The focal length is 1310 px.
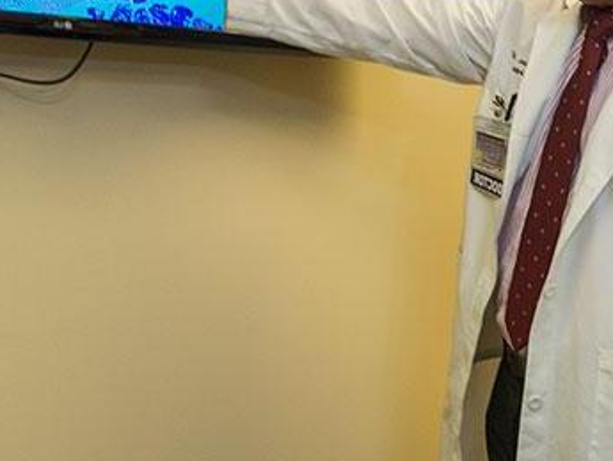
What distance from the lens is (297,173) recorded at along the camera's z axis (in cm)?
219

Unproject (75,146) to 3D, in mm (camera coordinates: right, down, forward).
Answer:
(-337, -123, 1943)

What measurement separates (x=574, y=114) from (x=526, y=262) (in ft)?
0.74

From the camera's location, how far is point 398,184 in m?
2.33

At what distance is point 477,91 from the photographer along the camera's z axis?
8.00 ft

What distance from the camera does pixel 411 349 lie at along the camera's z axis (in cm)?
237

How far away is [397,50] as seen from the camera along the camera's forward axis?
6.66 feet

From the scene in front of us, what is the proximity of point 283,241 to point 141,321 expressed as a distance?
0.93 feet

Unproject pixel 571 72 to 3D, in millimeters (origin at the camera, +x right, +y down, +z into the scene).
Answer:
(393, -235, 1925)

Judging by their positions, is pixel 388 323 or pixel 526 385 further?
pixel 388 323

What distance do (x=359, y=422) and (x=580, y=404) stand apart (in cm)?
59

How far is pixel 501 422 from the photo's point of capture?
6.42 feet

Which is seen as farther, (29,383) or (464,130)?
(464,130)

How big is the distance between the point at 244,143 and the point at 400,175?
1.11 feet

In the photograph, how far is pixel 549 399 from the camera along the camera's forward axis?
1.83 meters

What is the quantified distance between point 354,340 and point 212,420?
30 centimetres

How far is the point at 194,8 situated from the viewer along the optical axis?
1962mm

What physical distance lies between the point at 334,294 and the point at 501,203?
43 centimetres

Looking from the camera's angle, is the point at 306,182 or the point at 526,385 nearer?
the point at 526,385

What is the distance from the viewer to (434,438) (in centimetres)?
242

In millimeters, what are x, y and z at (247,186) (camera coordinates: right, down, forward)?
(-94, -72, 2135)
